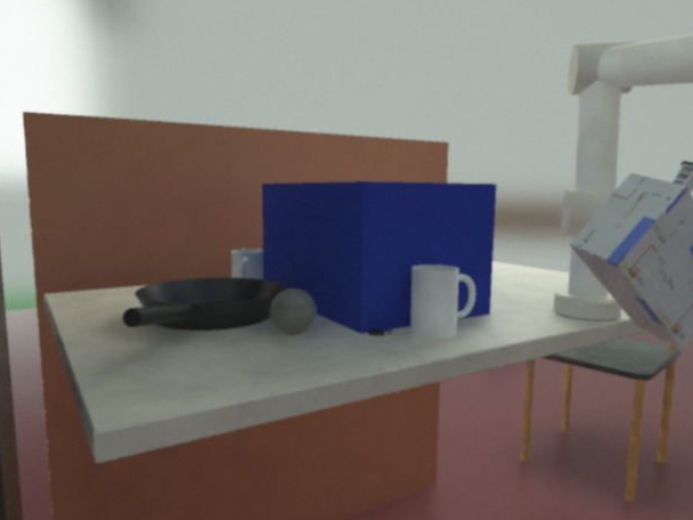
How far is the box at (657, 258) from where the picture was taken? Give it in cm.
51.4

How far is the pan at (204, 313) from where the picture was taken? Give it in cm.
76.6

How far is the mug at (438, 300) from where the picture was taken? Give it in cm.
75.0

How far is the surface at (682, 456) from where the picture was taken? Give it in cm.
213.2

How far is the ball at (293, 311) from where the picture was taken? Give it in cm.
73.4

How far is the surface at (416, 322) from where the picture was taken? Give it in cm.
77.0

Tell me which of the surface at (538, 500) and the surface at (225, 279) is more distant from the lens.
surface at (538, 500)

